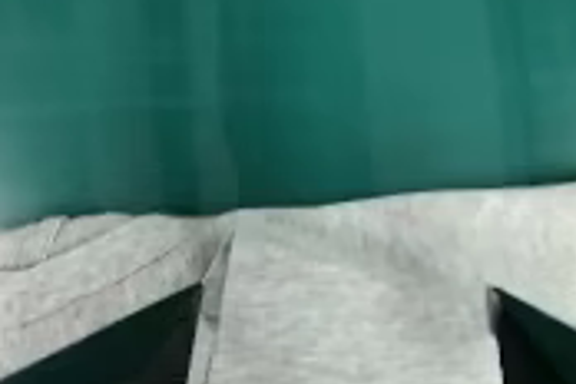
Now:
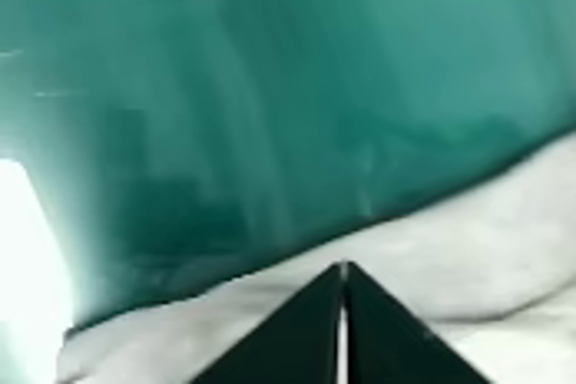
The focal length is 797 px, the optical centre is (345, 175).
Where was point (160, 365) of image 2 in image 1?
[159, 266]
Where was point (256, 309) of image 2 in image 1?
[290, 223]
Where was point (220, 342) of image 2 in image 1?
[237, 255]
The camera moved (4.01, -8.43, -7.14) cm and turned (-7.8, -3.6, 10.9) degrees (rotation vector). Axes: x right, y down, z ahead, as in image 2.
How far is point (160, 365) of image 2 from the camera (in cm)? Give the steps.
In image 1: (159, 266)
Lens distortion: small
With the camera's turn undone = (159, 266) rotated by (7.8, 3.6, -10.9) degrees = (222, 185)
Disparity in y = 185 - 365 = -180 px
Pixels from centre = 185 - 175 = 10 px
Depth = (focal length * move down - pixels from centre * move ahead) / disparity = (797 * (-8.43) - 10 * (-7.14)) / (-180) = (-6718.71 - (-71.4)) / (-180) = -6647.31 / (-180) = 36.9 cm
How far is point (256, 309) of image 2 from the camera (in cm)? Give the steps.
In image 1: (290, 223)
Lens distortion: small
With the camera's turn undone = (290, 223) rotated by (7.8, 3.6, -10.9) degrees = (340, 120)
Disparity in y = 120 - 309 = -189 px
Pixels from centre = 120 - 175 = -55 px
Depth = (focal length * move down - pixels from centre * move ahead) / disparity = (797 * (-8.43) - (-55) * (-7.14)) / (-189) = (-6718.71 - 392.7) / (-189) = -7111.41 / (-189) = 37.6 cm
